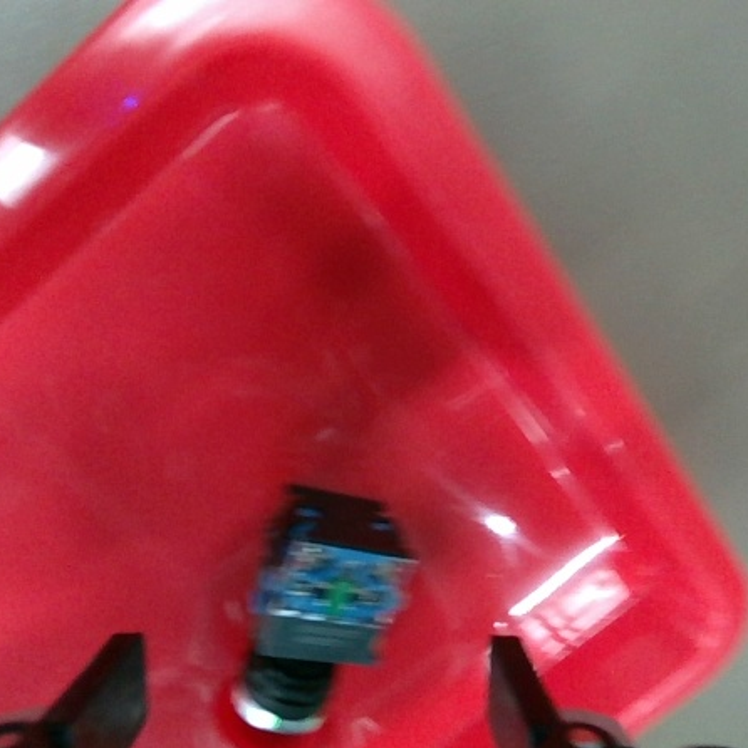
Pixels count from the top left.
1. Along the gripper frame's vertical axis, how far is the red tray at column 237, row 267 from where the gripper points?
98 mm up
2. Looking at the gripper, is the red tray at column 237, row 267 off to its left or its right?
left
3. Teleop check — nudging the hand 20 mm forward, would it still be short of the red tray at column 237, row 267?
no
